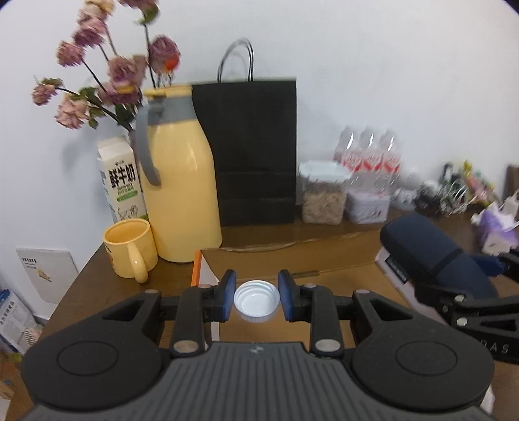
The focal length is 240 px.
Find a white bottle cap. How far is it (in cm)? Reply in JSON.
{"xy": [257, 299], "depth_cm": 12.7}
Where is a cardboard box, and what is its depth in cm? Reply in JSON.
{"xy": [341, 259], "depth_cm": 39.5}
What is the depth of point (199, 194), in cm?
40.8
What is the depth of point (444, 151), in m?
0.612
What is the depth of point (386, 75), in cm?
51.7
